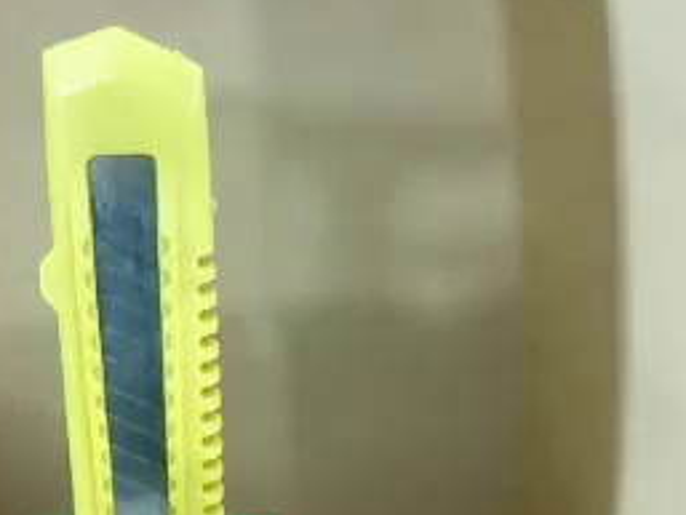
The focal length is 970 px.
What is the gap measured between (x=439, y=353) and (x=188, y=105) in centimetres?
19.2

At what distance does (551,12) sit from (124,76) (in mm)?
155

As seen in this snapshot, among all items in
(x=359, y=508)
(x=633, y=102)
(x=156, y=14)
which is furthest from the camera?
(x=359, y=508)

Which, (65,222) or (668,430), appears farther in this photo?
(668,430)

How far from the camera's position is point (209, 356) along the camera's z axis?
0.410 ft

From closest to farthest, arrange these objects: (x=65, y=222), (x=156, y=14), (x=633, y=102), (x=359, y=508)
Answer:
(x=65, y=222), (x=633, y=102), (x=156, y=14), (x=359, y=508)

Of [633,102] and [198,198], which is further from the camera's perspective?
[633,102]

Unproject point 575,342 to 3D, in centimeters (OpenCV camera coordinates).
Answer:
(6.1, 2.1, 24.7)

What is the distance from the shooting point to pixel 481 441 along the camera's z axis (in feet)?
0.994

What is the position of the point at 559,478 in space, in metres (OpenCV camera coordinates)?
(0.063, 0.062, 0.267)

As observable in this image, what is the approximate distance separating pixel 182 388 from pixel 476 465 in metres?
0.197

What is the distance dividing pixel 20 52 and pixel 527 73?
14.8cm

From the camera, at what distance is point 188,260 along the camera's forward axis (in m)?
0.122

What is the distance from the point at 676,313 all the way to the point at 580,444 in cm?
5.3

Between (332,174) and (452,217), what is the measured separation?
3.8 centimetres

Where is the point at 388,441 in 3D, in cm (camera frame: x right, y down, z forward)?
(1.5, 5.7, 30.1)

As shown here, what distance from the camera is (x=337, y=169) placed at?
11.20 inches

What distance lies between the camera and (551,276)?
0.266 metres

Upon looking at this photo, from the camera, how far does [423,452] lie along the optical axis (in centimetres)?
30.3

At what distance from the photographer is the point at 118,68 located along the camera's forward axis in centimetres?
11.4

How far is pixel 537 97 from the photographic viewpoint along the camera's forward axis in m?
0.263

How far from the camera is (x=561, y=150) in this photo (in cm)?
24.8
